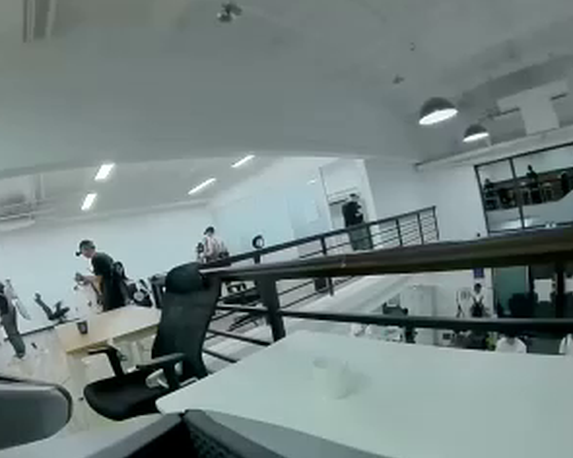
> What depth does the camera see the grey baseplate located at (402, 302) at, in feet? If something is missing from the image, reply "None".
None
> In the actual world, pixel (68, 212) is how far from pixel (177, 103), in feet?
~12.4 feet.
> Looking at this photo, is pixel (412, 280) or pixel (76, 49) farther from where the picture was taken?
Pixel (412, 280).
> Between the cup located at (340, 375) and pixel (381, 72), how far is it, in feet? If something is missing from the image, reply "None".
~15.5 feet.
